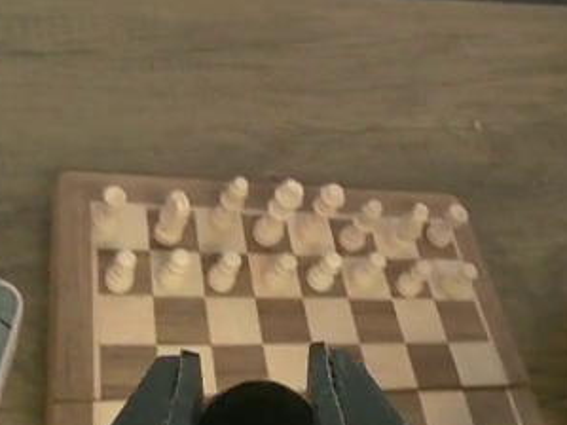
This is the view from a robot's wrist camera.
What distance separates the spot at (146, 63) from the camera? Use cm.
It's about 56.2 cm away.
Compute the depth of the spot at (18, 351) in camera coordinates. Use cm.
Maybe 40.7 cm.
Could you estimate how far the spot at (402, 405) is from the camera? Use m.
Maybe 0.443 m.
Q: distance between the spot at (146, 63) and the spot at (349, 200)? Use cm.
18.9 cm
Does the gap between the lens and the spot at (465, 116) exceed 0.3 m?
yep
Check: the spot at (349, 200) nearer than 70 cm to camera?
yep
